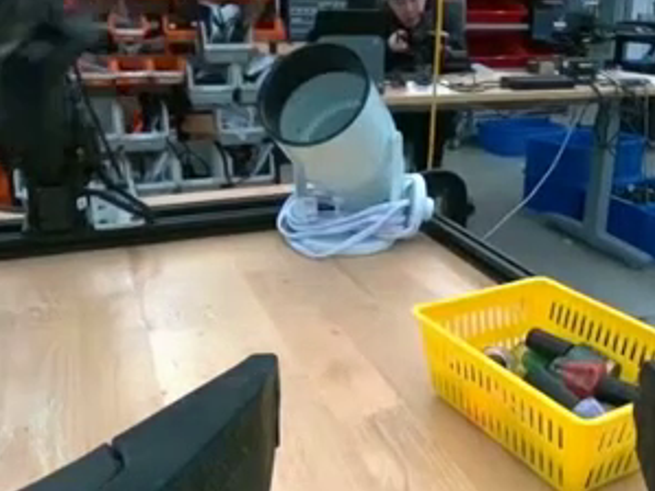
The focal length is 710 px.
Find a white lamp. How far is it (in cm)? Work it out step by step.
Position in the image: (358, 207)
Endpoints: (281, 60), (373, 251)
Apparent span = sqrt((373 - 281)^2 + (251 - 60)^2) = 212 px
Real span: about 20.0 cm
Distance from the camera = focal length * real span / apparent span = 710 * 20.0 / 212 = 67.0 cm
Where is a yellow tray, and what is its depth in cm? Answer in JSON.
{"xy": [581, 452], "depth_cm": 34.2}
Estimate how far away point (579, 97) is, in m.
2.522
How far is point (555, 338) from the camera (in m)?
0.455
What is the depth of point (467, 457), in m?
0.391
